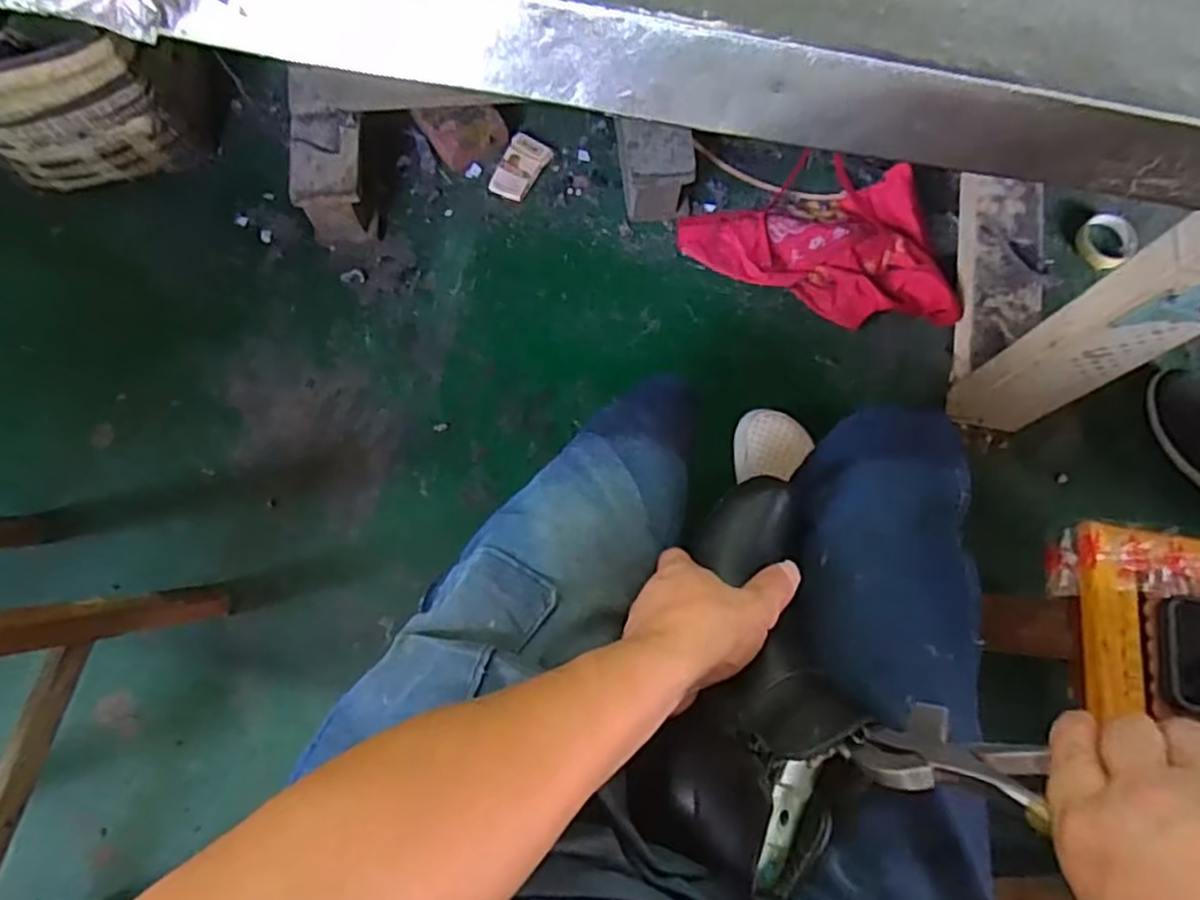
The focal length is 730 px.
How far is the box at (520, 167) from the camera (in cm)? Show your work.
Endpoints: (537, 139), (504, 198)
Actual size ≈ 10.6 cm
Apparent size = √((537 − 504)² + (198 − 139)²) = 68 px
Distance from the camera = focal length × actual size ÷ apparent size = 730 × 10.6 ÷ 68 = 113.8 cm
